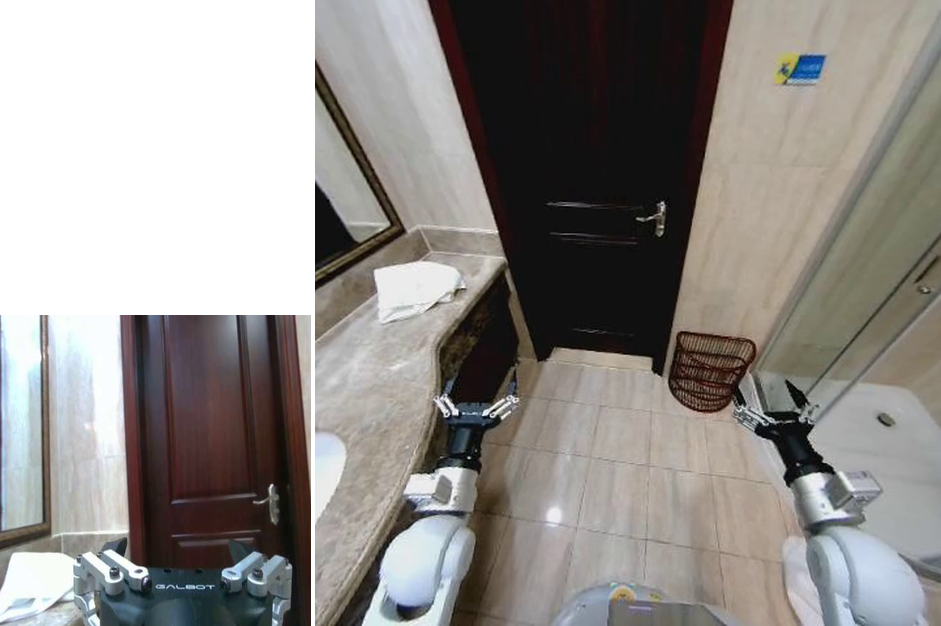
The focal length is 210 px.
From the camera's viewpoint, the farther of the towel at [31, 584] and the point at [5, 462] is the point at [5, 462].
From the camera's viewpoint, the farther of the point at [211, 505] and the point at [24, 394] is the point at [24, 394].
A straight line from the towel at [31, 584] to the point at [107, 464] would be 52 cm long.
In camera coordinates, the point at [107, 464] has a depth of 108 cm.
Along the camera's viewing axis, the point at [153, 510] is 111 cm out.
